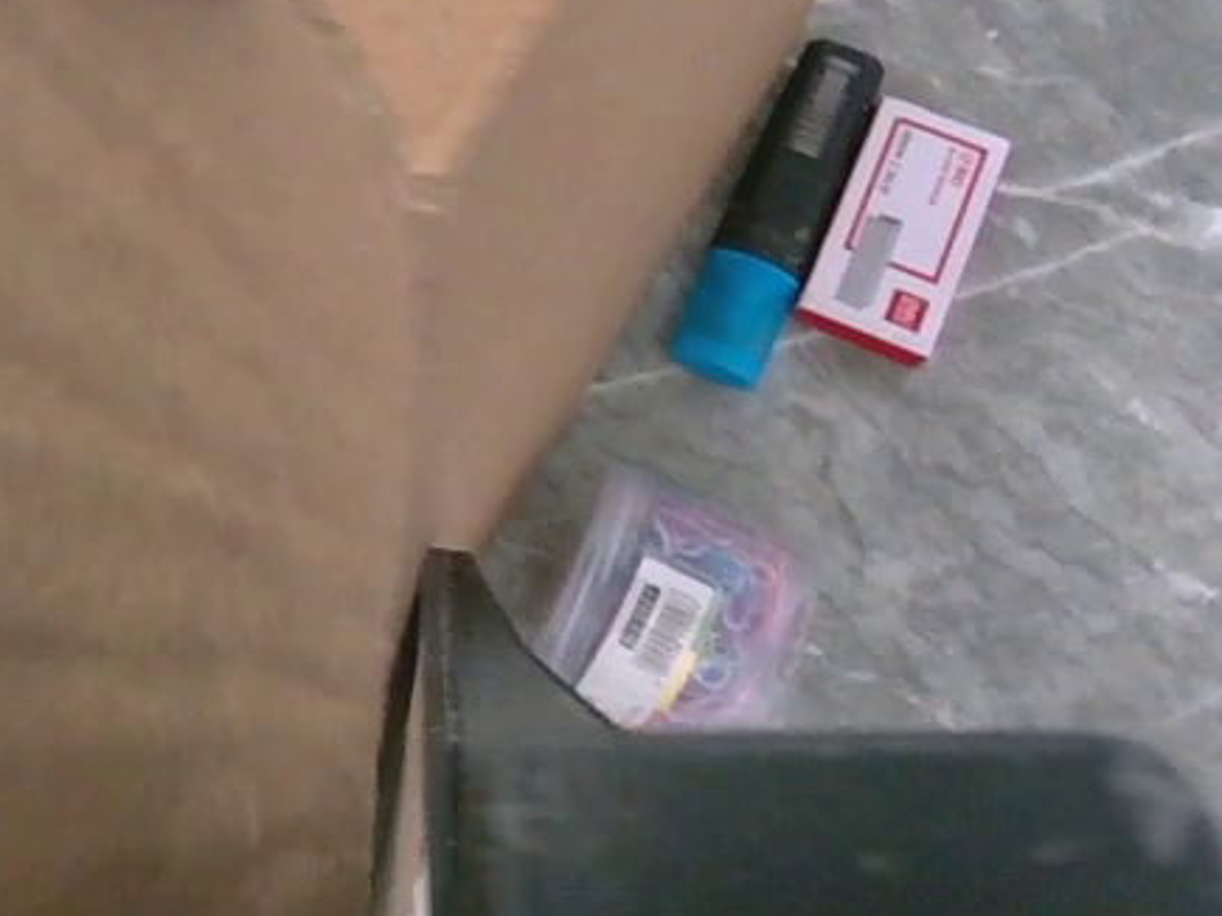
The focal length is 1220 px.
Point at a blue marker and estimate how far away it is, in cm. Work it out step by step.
Location: (787, 192)
Endpoints: (734, 193), (824, 233)
Span in the image = √((824 - 734)² + (233 - 193)²) = 98 px
Real span ≈ 2.7 cm
Distance = focal length · real span / span in the image = 1220 · 2.7 / 98 = 33.6 cm
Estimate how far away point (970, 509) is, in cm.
32.9
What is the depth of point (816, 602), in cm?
32.6
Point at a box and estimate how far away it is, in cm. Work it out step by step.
Location: (877, 296)
Endpoints: (840, 205), (968, 257)
Span in the image = √((968 - 840)² + (257 - 205)²) = 138 px
Real span ≈ 3.7 cm
Distance = focal length · real span / span in the image = 1220 · 3.7 / 138 = 32.7 cm
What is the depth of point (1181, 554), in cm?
32.3
